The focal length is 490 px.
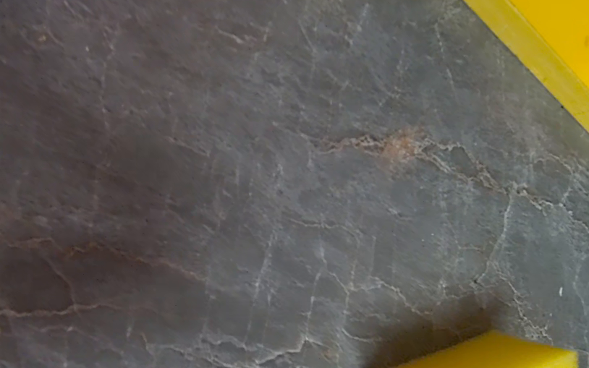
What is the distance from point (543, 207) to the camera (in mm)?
237

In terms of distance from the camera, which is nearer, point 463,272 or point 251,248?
point 251,248

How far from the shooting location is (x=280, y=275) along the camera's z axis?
15.8 cm

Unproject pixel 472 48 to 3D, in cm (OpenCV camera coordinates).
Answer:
(6.3, -4.6, 21.4)

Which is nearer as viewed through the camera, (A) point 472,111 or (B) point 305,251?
(B) point 305,251

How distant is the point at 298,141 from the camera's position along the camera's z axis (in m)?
0.164

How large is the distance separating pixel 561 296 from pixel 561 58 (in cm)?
9.3

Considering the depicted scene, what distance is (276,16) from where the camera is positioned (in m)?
0.161

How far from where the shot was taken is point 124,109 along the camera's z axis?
13.0 cm

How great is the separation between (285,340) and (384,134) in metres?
0.076

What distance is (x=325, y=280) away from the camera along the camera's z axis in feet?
0.552

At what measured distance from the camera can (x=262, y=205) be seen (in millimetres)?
155

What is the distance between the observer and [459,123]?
208 mm

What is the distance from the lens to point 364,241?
0.178 meters

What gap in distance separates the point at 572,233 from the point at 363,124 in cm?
12.4

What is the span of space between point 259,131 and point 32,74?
2.68 inches

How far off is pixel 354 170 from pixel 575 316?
138 millimetres

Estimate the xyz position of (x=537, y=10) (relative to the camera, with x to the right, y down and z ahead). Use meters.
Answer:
(0.084, -0.058, 0.215)

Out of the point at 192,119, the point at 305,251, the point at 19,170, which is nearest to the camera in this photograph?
the point at 19,170

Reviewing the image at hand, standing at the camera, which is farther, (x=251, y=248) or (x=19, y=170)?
(x=251, y=248)

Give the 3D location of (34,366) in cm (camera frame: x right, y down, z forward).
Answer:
(-6.7, 4.4, 11.1)

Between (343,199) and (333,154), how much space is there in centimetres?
1.4

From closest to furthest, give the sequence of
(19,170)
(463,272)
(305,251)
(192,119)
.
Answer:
1. (19,170)
2. (192,119)
3. (305,251)
4. (463,272)
